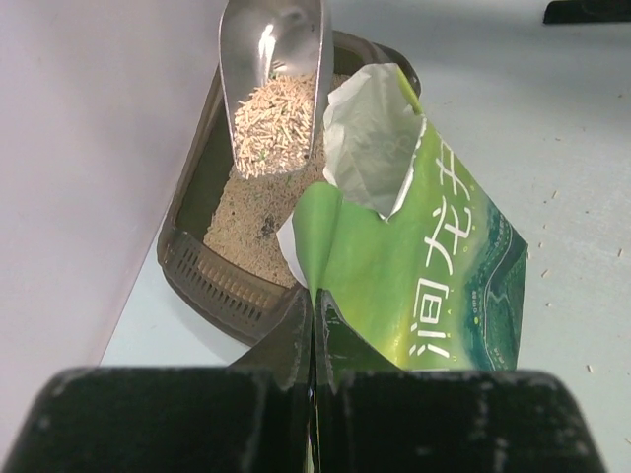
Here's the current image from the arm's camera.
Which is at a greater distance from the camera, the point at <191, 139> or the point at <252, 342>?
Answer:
the point at <191, 139>
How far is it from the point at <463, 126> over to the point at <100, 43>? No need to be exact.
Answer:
44 cm
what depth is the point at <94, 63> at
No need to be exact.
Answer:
47 cm
